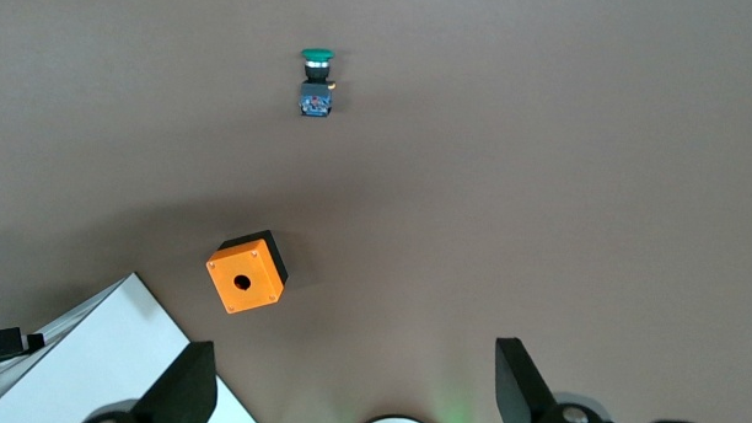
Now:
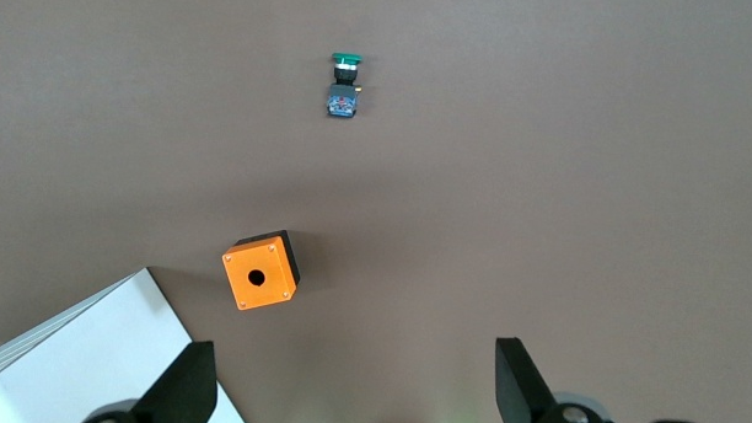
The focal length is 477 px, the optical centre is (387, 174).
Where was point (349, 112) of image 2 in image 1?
[324, 111]
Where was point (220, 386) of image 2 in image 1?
[220, 380]
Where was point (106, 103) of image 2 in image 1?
[73, 112]
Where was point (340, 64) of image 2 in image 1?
[311, 62]
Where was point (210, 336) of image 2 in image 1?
[208, 335]
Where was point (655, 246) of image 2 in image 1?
[645, 229]
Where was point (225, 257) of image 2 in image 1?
[209, 264]
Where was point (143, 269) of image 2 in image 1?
[131, 275]
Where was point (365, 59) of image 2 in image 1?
[337, 53]
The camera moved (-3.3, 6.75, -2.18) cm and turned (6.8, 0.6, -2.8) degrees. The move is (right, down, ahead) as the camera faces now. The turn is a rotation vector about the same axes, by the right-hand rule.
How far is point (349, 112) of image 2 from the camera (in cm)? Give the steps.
Match in image 1: (324, 111)
Lens distortion: small
Without the rotation = (324, 111) rotated by (-6.8, -0.6, 2.8) degrees = (321, 165)
Disparity in y = 165 - 112 = 53 px
Pixels from centre = 165 - 174 = -9 px
Depth = (focal length * move down - pixels from centre * move ahead) / disparity = (477 * 6.75 - (-9) * (-2.18)) / 53 = (3219.75 - 19.62) / 53 = 3200.13 / 53 = 60.4 cm
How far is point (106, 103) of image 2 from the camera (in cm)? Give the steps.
Match in image 1: (73, 112)
Lens distortion: small
Without the rotation = (73, 112) rotated by (-6.8, -0.6, 2.8) degrees = (71, 153)
Disparity in y = 153 - 103 = 50 px
Pixels from centre = 153 - 174 = -21 px
Depth = (focal length * move down - pixels from centre * move ahead) / disparity = (477 * 6.75 - (-21) * (-2.18)) / 50 = (3219.75 - 45.78) / 50 = 3173.97 / 50 = 63.5 cm
